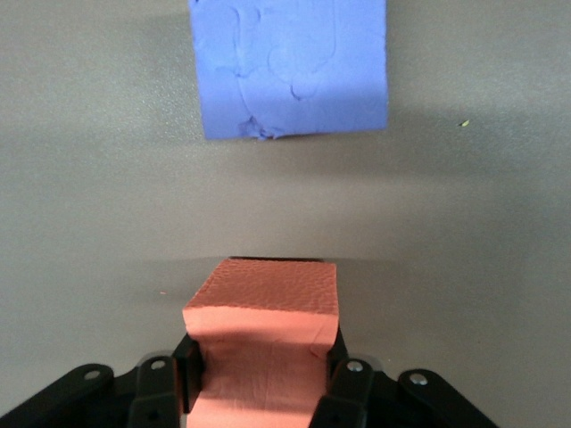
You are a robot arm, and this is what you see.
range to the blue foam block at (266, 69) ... 11 centimetres
